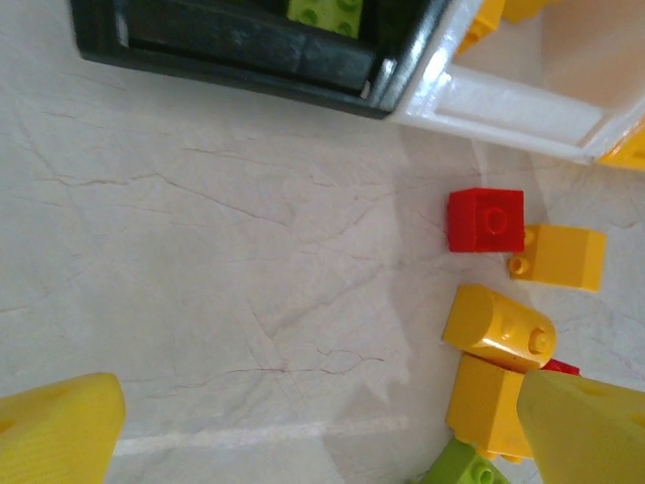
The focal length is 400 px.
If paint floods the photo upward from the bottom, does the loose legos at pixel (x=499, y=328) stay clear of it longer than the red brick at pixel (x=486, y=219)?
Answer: no
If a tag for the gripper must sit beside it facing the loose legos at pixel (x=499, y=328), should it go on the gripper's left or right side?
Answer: right
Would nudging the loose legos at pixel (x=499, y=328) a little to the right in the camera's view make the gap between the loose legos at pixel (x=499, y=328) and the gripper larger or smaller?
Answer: larger
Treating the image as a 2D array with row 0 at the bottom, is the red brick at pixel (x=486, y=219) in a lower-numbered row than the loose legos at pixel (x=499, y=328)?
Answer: no
